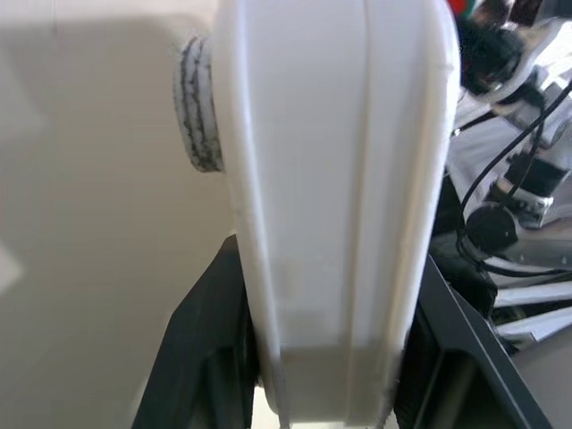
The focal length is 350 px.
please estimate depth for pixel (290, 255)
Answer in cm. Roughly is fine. 6cm
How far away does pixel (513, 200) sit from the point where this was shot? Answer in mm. 367mm
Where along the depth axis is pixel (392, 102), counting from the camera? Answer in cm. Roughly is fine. 5cm
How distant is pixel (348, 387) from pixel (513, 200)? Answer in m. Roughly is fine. 0.38m
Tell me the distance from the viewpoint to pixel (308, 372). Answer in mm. 66mm
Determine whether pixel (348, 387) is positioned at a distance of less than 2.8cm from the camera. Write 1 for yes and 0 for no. 0
